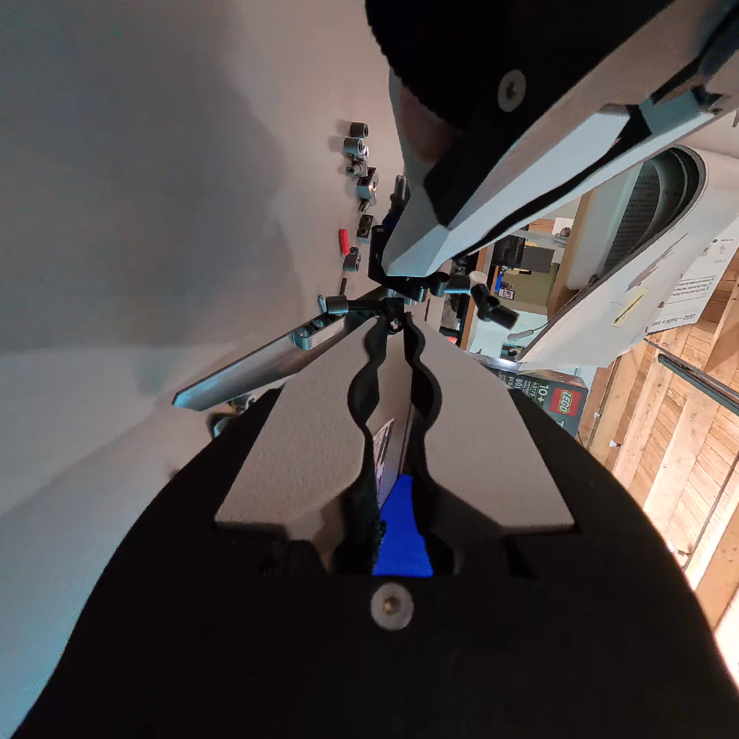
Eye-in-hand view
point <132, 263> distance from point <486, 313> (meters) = 0.12
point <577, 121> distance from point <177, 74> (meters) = 0.11
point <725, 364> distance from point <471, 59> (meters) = 5.29
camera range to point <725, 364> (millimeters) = 3668
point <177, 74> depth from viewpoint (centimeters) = 10
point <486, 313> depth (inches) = 6
